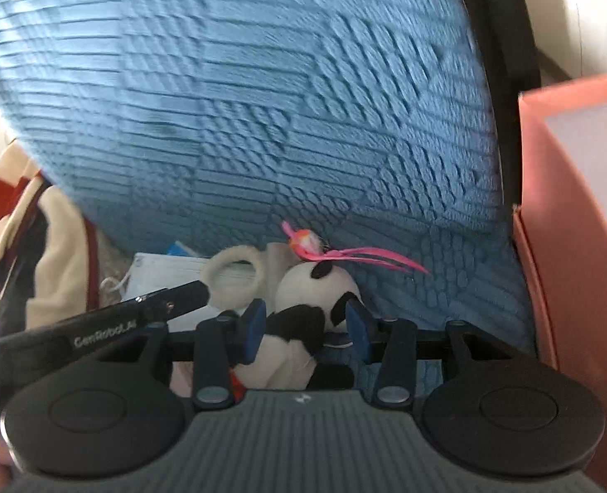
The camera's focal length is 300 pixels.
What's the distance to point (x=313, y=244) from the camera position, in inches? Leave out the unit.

9.4

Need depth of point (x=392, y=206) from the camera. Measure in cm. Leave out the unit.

20.9

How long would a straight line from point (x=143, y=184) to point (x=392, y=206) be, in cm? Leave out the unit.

20.3

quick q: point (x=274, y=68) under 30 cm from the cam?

Yes

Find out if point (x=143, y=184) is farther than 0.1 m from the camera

Yes

